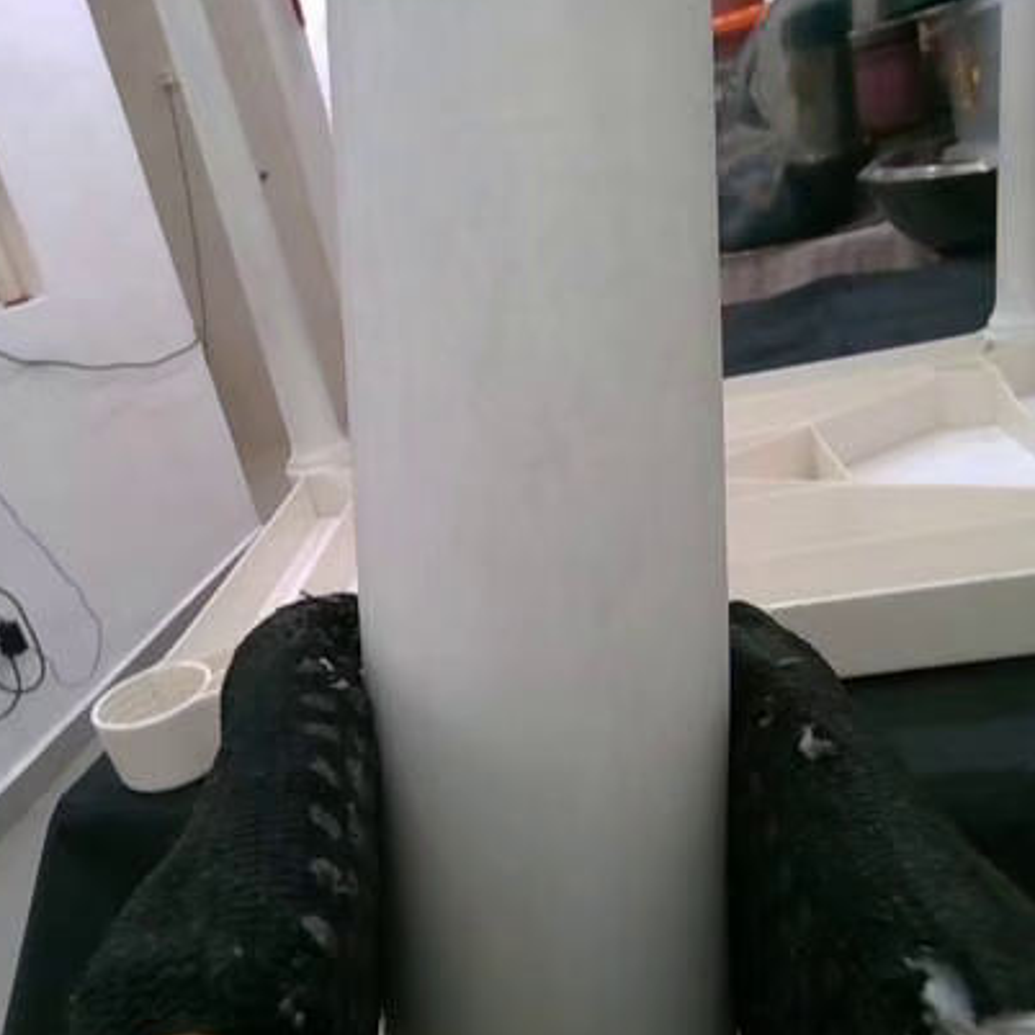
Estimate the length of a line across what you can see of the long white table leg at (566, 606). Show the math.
Physical size ≈ 2.7 cm
Edges: (360, 613), (726, 601)
Apparent size = √((726 − 360)² + (613 − 601)²) = 366 px
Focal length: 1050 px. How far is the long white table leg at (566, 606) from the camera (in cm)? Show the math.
Distance from the camera = focal length × physical size / apparent size = 1050 × 2.7 / 366 = 7.7 cm
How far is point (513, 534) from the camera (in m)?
0.07
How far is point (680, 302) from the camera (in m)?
0.07
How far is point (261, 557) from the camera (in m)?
0.56
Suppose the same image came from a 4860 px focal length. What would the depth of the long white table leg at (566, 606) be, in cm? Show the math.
Distance from the camera = focal length × physical size / apparent size = 4860 × 2.7 / 366 = 35.9 cm
